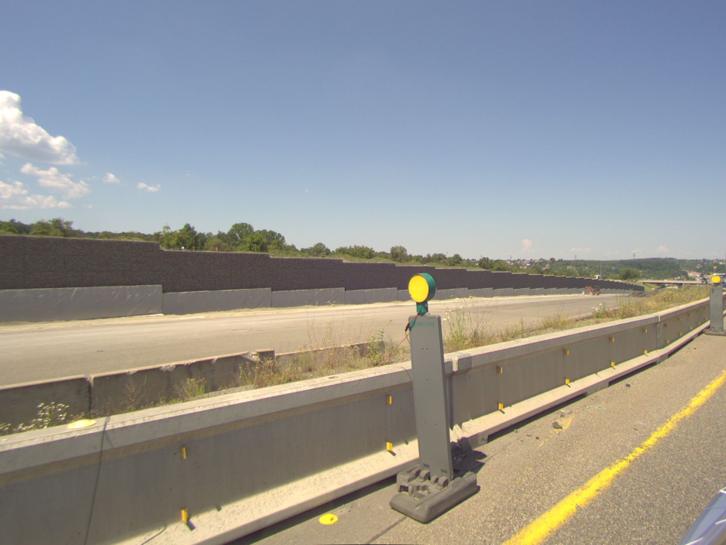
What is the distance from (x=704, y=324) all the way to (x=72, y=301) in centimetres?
3187

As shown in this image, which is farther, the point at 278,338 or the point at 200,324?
the point at 200,324

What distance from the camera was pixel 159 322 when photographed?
26.3 metres

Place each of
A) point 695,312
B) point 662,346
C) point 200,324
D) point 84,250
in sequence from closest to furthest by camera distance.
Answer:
point 662,346 → point 695,312 → point 200,324 → point 84,250

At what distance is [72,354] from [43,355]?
824mm

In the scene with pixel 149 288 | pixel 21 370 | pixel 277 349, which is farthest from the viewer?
pixel 149 288

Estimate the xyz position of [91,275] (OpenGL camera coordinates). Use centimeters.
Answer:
(-1760, -20, -2964)

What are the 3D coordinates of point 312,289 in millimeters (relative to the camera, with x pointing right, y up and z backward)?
(-4995, -1577, -44713)

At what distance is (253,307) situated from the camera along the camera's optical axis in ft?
129

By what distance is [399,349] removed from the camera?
1627 centimetres

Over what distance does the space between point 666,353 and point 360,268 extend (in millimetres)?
43616

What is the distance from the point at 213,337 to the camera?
19.3 meters

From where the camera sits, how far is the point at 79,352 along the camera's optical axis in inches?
608

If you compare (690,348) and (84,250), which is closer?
(690,348)

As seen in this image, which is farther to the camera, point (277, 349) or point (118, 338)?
point (118, 338)

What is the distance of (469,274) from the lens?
7257 centimetres

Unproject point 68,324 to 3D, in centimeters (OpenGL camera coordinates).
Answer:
(-1582, -271, -2454)

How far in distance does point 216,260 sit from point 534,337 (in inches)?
1219

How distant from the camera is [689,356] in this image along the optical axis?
801 cm

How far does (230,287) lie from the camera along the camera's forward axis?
3769cm

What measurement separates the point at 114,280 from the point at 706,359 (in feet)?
106

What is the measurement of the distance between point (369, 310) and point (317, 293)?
9.45m

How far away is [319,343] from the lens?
17.5 metres
